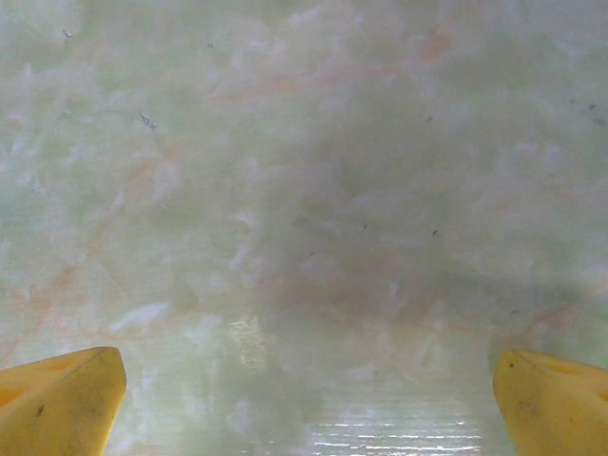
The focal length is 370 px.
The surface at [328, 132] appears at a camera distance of 16.1 centimetres.
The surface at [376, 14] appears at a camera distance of 16.2 centimetres.
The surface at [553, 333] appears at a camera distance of 14.5 centimetres.
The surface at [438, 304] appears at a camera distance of 15.1 centimetres.
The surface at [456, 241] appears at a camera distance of 15.2 centimetres.
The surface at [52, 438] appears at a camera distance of 7.0 centimetres.
